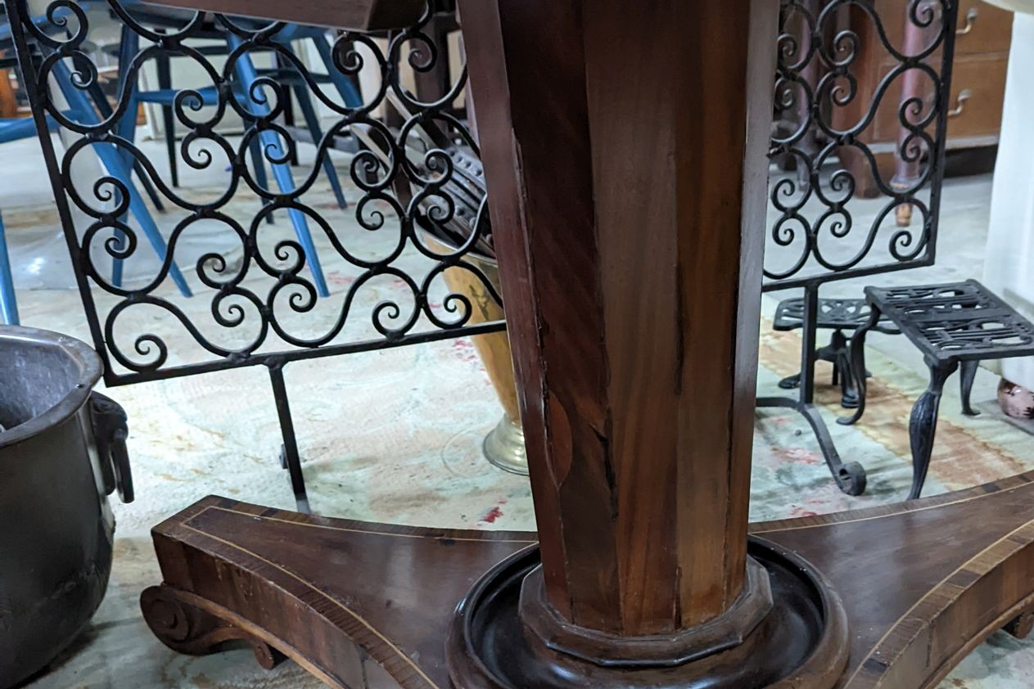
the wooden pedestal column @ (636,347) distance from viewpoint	949 millimetres
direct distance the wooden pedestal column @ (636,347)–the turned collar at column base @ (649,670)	239 millimetres
